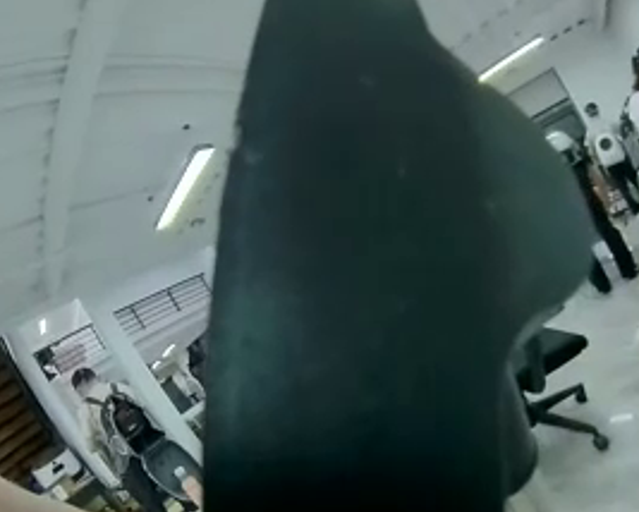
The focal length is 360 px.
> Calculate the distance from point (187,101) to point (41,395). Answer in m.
3.28 metres
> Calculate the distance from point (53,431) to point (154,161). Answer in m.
3.00 metres
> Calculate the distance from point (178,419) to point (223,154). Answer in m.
2.84 metres
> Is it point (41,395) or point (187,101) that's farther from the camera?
point (41,395)
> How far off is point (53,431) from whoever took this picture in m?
3.23 metres
